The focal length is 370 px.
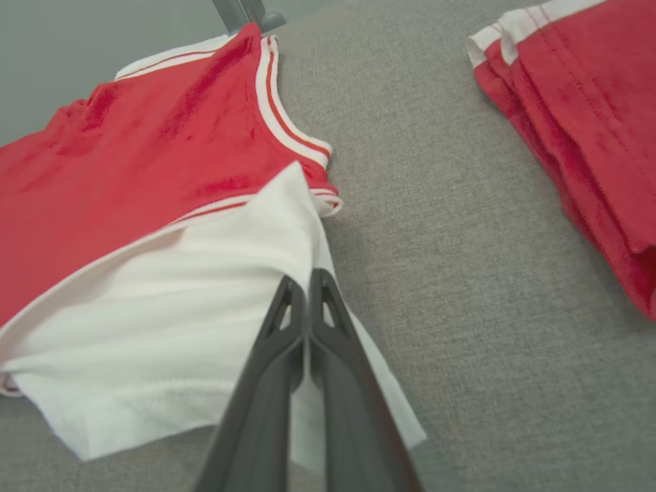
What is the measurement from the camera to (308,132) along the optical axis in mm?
222

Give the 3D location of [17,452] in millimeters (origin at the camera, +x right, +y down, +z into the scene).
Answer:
(-166, 111, 175)

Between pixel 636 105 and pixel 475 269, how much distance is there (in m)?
0.08

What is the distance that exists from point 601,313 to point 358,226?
3.94 inches

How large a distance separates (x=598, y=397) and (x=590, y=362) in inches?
0.46

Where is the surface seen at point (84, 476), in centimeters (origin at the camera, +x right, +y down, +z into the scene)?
(-11.7, 11.1, 16.1)

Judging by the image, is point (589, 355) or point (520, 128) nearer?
point (589, 355)

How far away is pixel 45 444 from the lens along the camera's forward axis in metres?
0.17

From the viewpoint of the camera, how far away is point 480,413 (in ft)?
0.45

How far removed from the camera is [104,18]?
50.6 centimetres

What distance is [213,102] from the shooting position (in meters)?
0.25

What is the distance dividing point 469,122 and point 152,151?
0.20m

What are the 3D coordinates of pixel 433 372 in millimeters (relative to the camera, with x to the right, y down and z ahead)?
(41, 49, 145)

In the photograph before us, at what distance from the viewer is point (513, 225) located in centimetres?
16.4

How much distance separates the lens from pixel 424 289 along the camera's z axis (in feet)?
0.53

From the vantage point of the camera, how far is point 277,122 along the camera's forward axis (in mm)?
223

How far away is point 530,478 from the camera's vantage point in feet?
0.41

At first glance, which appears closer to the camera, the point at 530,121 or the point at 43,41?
the point at 530,121

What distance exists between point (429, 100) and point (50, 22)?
1.951 feet

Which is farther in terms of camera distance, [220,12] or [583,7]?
[220,12]

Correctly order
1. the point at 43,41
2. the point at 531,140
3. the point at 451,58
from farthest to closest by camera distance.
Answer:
1. the point at 43,41
2. the point at 451,58
3. the point at 531,140

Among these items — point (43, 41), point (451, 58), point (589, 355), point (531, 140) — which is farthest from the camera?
point (43, 41)

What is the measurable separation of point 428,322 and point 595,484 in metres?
0.07
